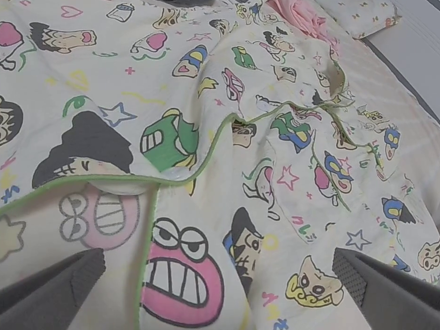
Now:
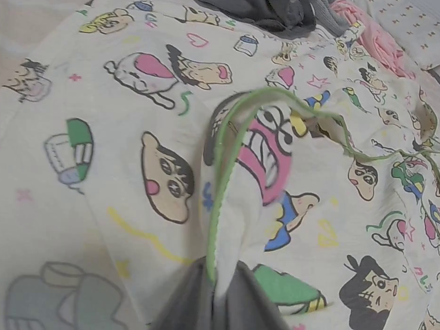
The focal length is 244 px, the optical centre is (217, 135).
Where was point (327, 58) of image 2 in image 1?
[215, 20]
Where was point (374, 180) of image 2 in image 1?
[250, 132]
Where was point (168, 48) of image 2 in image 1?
[35, 22]
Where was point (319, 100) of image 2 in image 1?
[196, 59]
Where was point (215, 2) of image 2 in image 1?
out of view
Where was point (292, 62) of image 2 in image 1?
[174, 26]
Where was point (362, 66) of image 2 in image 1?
[268, 30]
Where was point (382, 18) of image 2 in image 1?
out of view
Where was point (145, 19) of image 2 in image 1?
out of view
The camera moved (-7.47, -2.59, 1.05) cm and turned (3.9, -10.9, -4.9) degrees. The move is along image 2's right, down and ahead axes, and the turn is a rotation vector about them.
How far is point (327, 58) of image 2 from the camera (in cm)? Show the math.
In image 1: (215, 20)
Lens distortion: too large to triangulate
Depth: about 29.5 cm
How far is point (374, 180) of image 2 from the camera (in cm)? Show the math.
In image 1: (250, 132)
Lens distortion: too large to triangulate
Depth: about 19.0 cm
